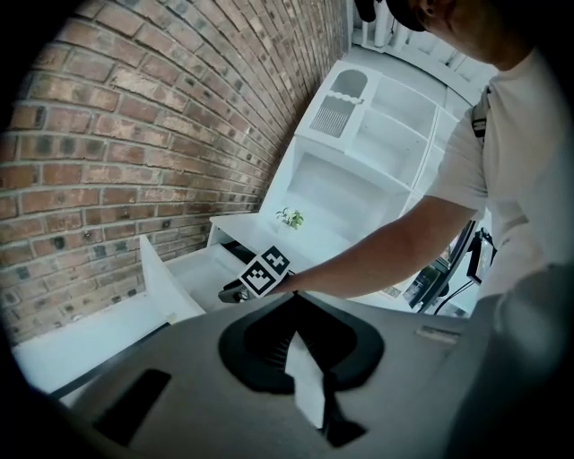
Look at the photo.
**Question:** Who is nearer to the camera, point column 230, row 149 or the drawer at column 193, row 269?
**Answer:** In the depth comparison of point column 230, row 149 and the drawer at column 193, row 269, the closer one is the drawer at column 193, row 269.

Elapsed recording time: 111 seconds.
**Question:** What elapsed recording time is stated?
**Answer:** 111 seconds

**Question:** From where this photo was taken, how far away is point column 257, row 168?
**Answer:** The z-distance from the camera to point column 257, row 168 is 78.6 centimeters.

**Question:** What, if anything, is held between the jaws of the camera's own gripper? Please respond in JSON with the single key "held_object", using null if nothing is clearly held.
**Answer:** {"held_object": null}

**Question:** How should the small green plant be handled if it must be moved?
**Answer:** Gently, without crushing its leaves.

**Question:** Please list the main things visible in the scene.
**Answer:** Brick wall, white cabinet, open drawer, plant, person, black-and-white marker

